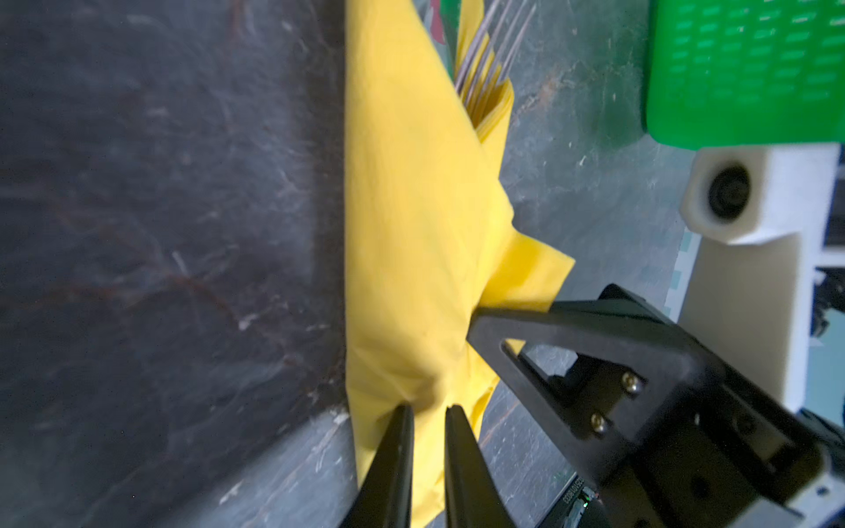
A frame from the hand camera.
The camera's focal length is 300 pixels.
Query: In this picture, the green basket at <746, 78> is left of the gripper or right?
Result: Right!
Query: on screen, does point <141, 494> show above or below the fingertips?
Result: In the image, point <141, 494> is below the fingertips.
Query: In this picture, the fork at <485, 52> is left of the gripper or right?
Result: Right!
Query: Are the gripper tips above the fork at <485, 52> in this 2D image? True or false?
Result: False.
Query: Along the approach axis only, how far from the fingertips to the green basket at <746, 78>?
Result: It's 12 cm.
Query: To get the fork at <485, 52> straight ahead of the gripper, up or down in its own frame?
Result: In the gripper's own frame, pointing straight at the fork at <485, 52> requires the gripper to move up.
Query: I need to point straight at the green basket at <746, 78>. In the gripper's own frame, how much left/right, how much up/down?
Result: Move the gripper 18 cm right and 10 cm up.
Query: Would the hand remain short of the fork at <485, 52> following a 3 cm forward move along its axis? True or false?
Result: True.
